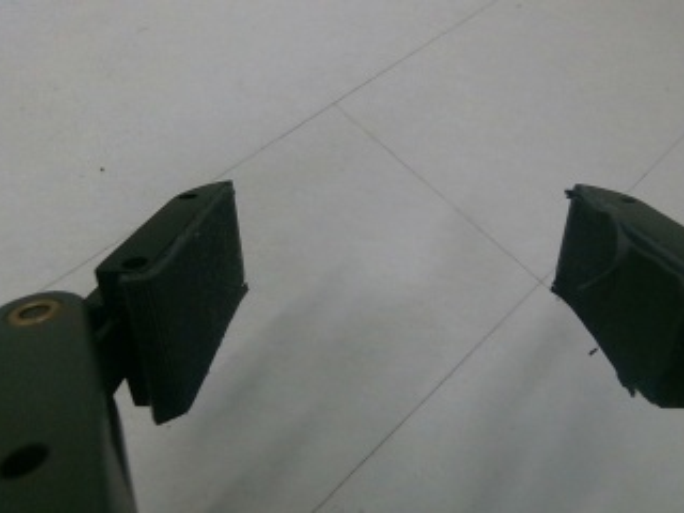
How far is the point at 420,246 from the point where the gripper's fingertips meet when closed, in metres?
0.036

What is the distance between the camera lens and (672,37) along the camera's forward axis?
0.608 ft

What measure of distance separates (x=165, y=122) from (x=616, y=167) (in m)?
0.157

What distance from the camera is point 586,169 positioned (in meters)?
0.154

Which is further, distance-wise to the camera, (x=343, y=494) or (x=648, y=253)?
(x=343, y=494)

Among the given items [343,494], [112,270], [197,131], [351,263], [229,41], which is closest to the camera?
[112,270]

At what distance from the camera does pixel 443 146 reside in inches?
6.24

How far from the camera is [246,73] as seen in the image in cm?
17.4

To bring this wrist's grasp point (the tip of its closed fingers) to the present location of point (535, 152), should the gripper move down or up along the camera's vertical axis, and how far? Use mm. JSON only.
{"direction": "up", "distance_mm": 32}

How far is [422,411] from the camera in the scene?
11.9 cm

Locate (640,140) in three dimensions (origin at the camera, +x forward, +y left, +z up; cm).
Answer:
(16.0, -10.8, 4.2)

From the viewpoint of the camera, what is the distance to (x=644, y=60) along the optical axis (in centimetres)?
17.9

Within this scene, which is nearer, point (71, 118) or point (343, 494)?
point (343, 494)

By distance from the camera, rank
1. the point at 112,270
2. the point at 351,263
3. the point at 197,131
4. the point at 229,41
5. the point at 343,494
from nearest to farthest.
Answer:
the point at 112,270, the point at 343,494, the point at 351,263, the point at 197,131, the point at 229,41

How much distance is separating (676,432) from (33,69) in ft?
0.780

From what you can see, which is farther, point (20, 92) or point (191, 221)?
point (20, 92)

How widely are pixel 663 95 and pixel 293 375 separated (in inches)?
6.78

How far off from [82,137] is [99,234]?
0.040 meters

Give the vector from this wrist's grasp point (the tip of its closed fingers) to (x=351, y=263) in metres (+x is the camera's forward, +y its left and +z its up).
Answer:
(0.031, 0.008, -0.007)

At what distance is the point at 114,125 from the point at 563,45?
0.173 m

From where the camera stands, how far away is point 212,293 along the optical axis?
0.302 feet

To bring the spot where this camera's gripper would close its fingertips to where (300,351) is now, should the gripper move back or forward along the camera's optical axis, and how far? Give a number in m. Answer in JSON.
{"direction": "forward", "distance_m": 0.019}

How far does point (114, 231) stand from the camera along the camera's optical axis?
0.144 metres

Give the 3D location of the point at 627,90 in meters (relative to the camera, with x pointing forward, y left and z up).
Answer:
(0.171, -0.110, 0.064)

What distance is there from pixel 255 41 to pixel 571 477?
0.180 meters

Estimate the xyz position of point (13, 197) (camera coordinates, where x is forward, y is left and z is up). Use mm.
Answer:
(149, 102, 18)

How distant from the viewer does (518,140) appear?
16.0cm
